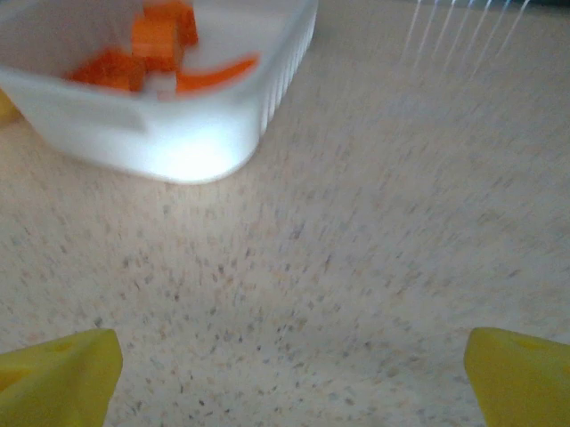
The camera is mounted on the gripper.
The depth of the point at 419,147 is 233 mm.
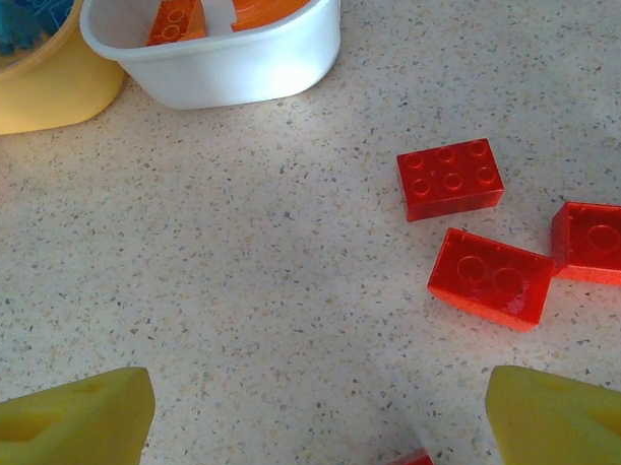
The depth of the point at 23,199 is 285 mm.
